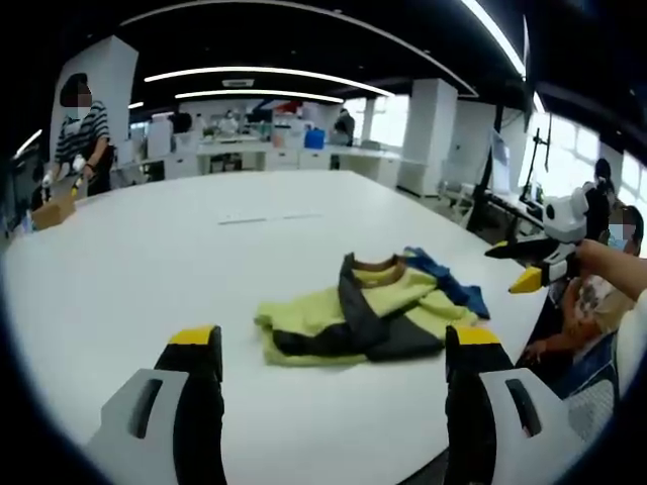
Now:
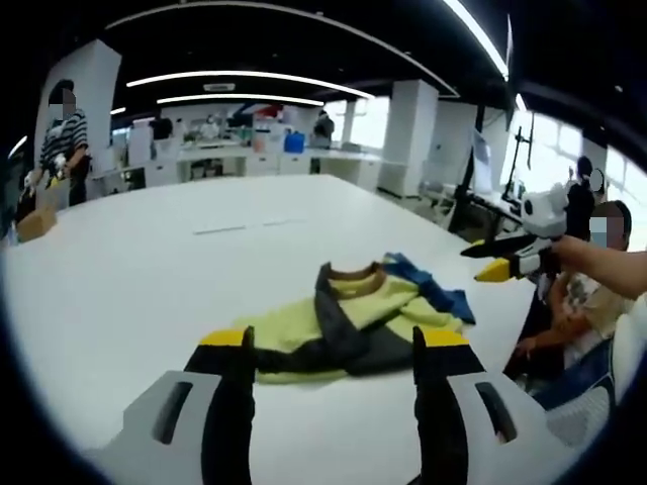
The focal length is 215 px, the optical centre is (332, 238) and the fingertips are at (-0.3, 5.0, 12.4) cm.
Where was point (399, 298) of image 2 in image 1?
[418, 290]
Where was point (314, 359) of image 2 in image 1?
[338, 342]
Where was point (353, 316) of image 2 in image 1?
[374, 305]
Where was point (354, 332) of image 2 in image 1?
[375, 320]
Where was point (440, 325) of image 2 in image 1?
[456, 318]
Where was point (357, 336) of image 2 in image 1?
[377, 324]
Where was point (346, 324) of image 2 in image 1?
[367, 312]
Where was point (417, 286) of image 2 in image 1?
[435, 279]
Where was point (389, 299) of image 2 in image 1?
[409, 290]
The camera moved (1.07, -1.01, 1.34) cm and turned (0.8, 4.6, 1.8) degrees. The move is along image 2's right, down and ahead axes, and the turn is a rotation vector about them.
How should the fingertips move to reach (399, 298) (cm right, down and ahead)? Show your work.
Match in image 1: (418, 290)
Lens distortion: small
Without the rotation = (418, 290) rotated by (-0.8, -4.6, -1.8) degrees = (400, 289)
Parallax in y = 289 - 298 = -9 px, too small to triangulate
Depth ≈ 31.4 cm
Right of the camera ≈ 10.5 cm
Down from the camera ≈ 9.3 cm
Offset = (right, down, depth) - fingertips = (10.5, 9.3, 31.4) - (-0.3, 5.0, 12.4) = (10.8, 4.3, 19.0) cm
Between the fingers? no
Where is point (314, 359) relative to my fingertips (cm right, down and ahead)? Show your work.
Match in image 1: (338, 342)
Lens distortion: too large to triangulate
Depth ≈ 19.9 cm
Right of the camera ≈ -1.8 cm
Down from the camera ≈ 12.6 cm
Offset = (right, down, depth) - fingertips = (-1.8, 12.6, 19.9) - (-0.3, 5.0, 12.4) = (-1.5, 7.6, 7.5) cm
Between the fingers? no
